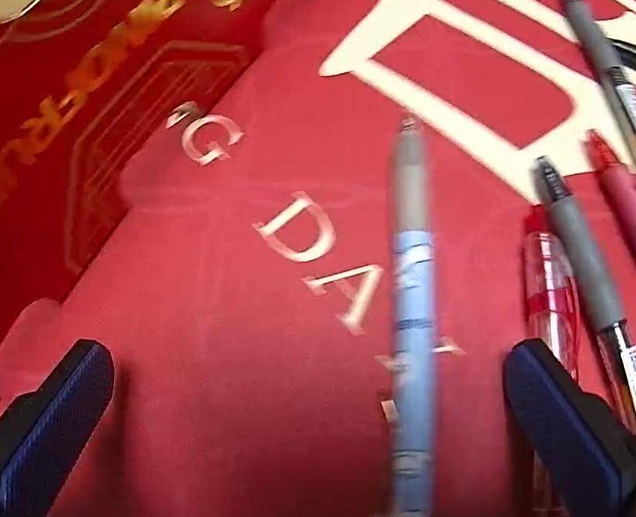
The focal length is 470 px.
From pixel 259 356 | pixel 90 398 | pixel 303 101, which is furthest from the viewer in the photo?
pixel 303 101

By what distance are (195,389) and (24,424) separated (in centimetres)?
5.3

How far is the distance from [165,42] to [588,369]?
151 mm

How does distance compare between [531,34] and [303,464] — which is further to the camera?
[531,34]

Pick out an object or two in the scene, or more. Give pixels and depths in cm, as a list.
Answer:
- light blue pen (410,339): 11.7 cm
- red cardboard box (138,11): 10.0 cm

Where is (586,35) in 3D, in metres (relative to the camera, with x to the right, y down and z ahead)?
(0.110, -0.087, 0.151)

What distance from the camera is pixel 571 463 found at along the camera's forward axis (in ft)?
0.248

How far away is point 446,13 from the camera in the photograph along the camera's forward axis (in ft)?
0.548

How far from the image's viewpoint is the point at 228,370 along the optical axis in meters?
0.123

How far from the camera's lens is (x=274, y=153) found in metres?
0.147

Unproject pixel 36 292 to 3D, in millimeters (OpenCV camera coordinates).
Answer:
(-82, 12, 119)

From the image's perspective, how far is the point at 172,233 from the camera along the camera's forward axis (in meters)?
0.140

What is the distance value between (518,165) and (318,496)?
0.377 ft

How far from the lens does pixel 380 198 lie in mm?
138

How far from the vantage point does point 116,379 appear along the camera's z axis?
124 mm

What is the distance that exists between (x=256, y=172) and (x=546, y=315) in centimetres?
9.6

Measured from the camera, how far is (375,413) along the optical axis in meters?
0.116

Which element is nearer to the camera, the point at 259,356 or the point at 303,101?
the point at 259,356
